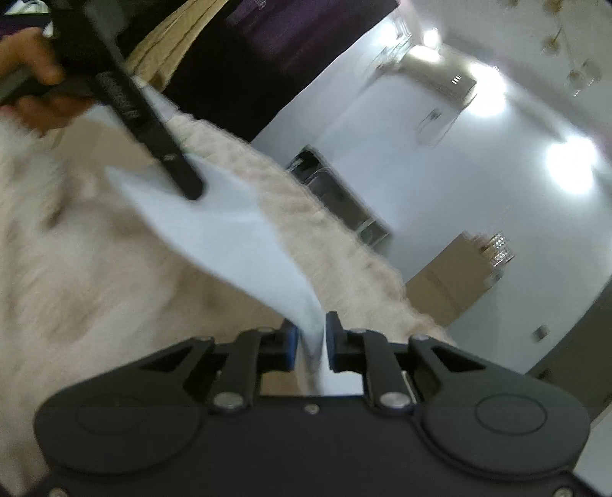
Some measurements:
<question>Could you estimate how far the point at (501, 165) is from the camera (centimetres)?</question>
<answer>202.9 centimetres.</answer>
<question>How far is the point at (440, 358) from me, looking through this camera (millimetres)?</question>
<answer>78 millimetres.</answer>
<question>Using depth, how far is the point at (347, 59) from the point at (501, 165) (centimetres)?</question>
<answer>193.3 centimetres.</answer>
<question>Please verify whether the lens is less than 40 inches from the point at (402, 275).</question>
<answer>No.</answer>
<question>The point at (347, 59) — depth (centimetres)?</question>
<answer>256.2 centimetres.</answer>
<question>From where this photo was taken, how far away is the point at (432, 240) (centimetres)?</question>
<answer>223.5 centimetres.</answer>
